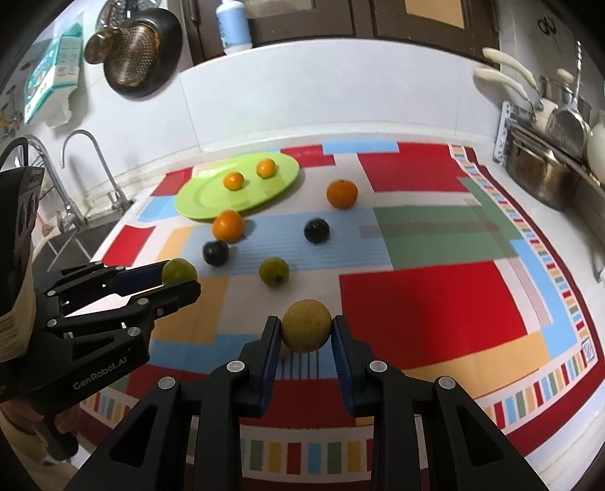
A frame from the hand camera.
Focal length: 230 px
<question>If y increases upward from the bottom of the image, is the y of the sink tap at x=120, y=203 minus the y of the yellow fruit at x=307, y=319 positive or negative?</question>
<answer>positive</answer>
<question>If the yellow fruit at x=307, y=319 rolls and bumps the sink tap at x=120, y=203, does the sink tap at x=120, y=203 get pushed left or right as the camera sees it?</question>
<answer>left</answer>
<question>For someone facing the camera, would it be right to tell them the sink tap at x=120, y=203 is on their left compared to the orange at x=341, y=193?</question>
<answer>no</answer>
